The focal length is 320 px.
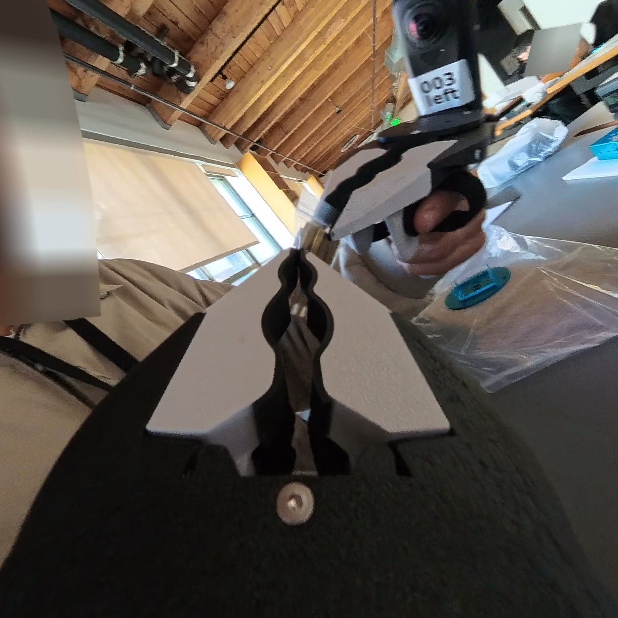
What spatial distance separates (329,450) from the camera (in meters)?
0.29

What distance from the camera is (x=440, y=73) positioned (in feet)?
0.68

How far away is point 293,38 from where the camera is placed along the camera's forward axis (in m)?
3.99

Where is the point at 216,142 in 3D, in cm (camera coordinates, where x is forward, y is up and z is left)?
(472.4, 262.9, 147.2)

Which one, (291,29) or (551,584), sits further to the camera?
(291,29)

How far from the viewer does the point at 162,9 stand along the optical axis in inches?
103.48

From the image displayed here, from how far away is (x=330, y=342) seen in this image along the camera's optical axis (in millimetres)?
86

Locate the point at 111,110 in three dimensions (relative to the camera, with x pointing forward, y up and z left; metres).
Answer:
(2.852, 1.929, 1.918)

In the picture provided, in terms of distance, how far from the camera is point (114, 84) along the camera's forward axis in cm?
295.3

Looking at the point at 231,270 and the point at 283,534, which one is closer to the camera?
the point at 283,534

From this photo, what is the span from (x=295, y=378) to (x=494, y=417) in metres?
0.37

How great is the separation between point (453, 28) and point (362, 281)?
7.87 inches

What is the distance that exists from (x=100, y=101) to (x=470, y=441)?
12.832 feet

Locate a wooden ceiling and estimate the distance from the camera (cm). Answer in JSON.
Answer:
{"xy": [250, 12], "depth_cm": 301.1}

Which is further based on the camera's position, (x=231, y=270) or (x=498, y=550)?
(x=231, y=270)

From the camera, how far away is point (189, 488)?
0.05 metres

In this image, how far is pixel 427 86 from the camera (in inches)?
8.66

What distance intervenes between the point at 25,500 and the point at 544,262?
1.561 ft
